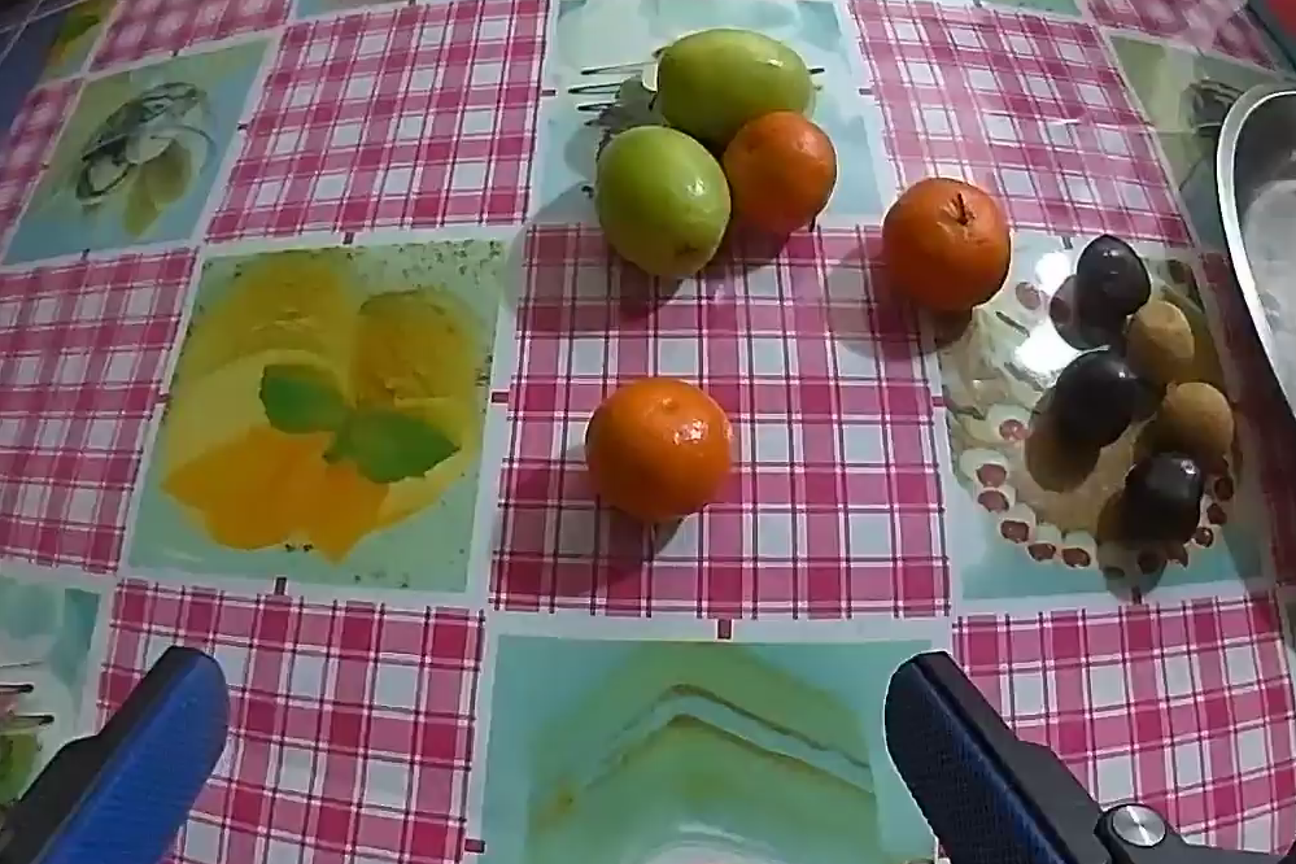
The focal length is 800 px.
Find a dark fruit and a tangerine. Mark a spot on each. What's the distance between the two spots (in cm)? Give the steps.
Dark fruit: pixel (1095, 398), depth ≈ 18.5 cm
Tangerine: pixel (655, 439), depth ≈ 18.7 cm
Gap in the image plane ≈ 12.7 cm
Depth gap = 18.7 − 18.5 = 0.2 cm
Distance = √(gap in the image plane² + depth gap²) = √(12.7² + 0.2²) = 12.7 cm
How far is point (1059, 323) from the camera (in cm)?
21.6
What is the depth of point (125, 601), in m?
0.22
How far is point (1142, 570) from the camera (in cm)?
18.1
